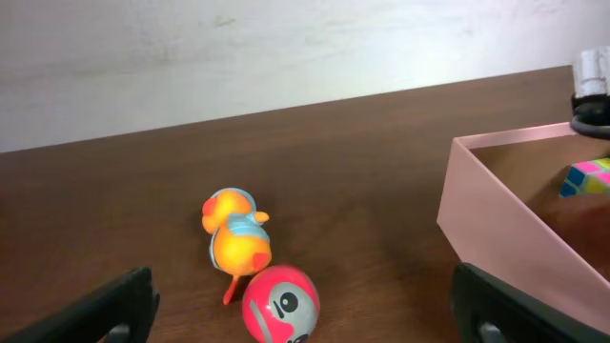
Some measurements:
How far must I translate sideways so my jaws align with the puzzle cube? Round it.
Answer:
10 in right
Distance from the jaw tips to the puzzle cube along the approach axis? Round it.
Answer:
7 in
